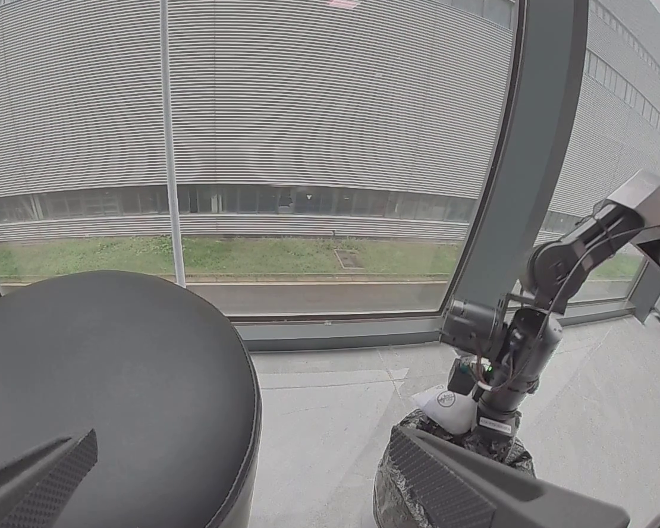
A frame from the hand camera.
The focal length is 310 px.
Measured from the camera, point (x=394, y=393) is 76.7 cm away.
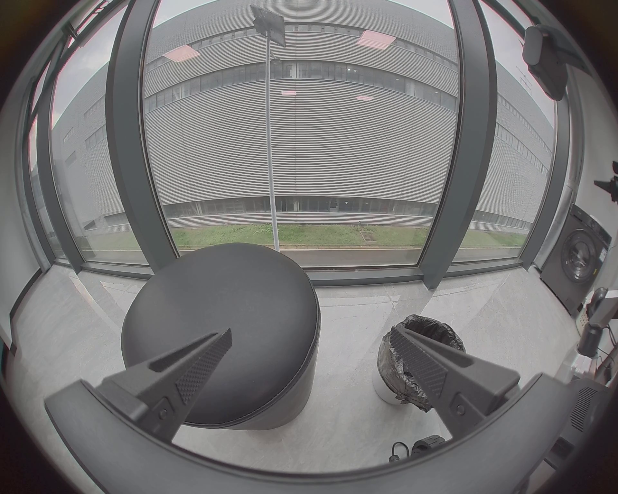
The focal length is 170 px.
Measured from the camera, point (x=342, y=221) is 73.0 cm away.
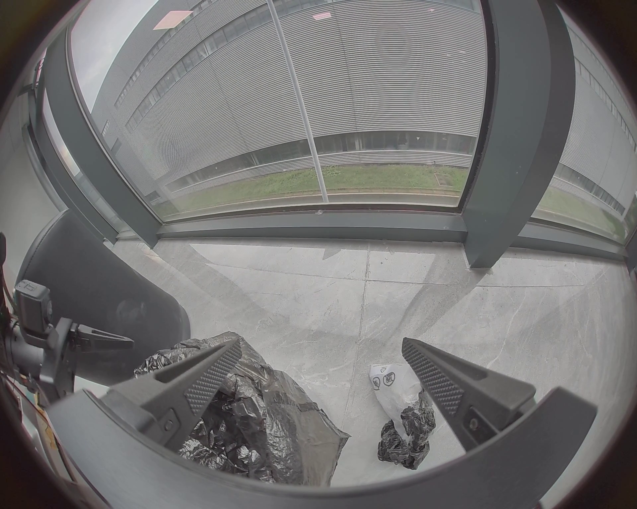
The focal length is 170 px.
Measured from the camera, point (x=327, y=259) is 45.2 cm away.
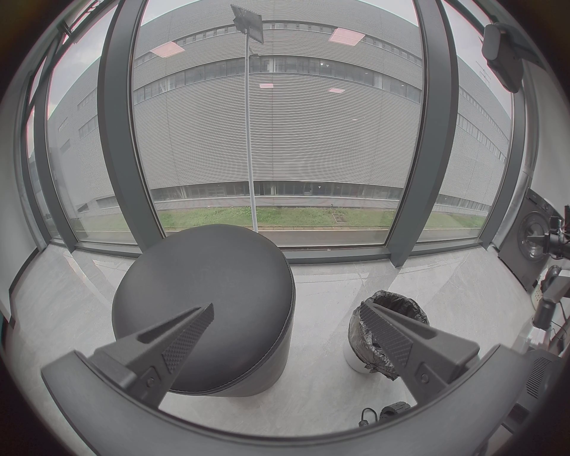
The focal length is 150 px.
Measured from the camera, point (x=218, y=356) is 12.2 cm away.
